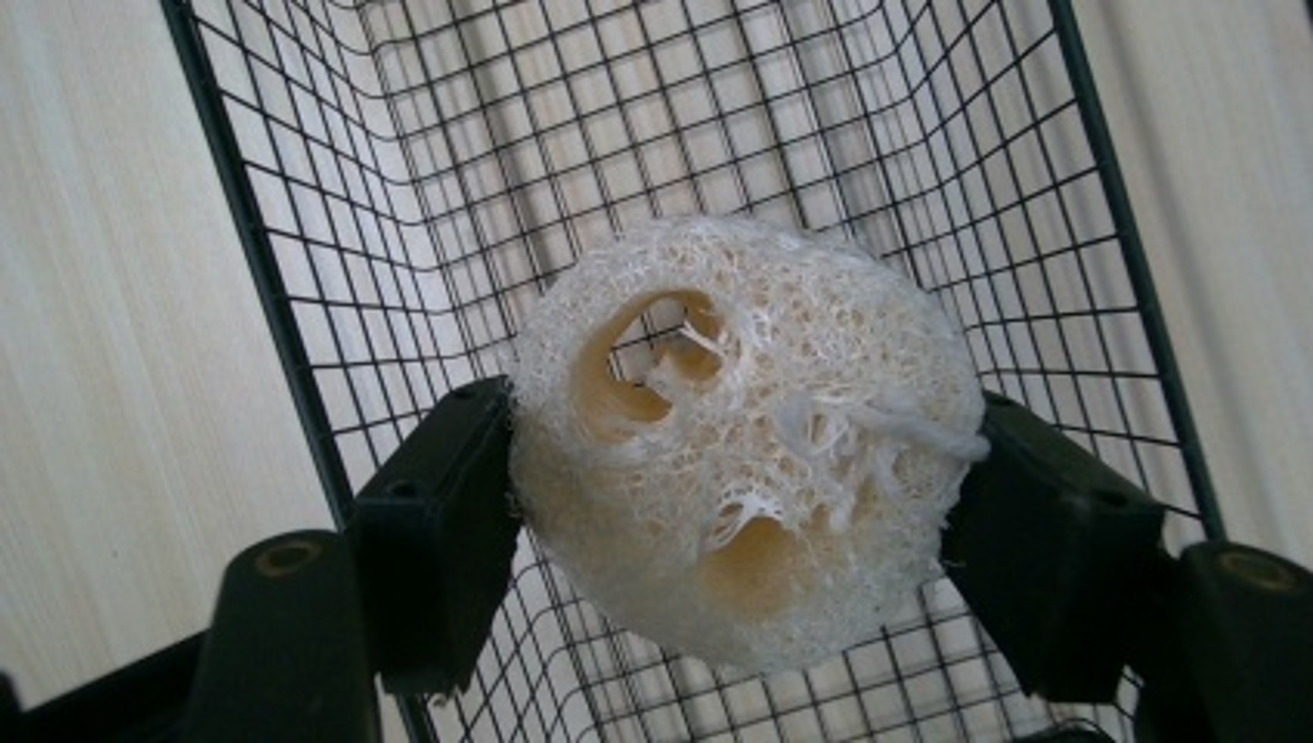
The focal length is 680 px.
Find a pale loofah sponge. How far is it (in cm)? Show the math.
Position in the image: (735, 487)
Edge pixels: (650, 640), (816, 236)
Size in pixels = √((816 - 650)² + (640 - 236)²) = 437 px
Actual size ≈ 5.1 cm
Distance = focal length · actual size / size in pixels = 680 · 5.1 / 437 = 7.9 cm
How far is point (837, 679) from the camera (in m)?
0.20
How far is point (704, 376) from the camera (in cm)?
7.5
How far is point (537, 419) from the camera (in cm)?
8.0
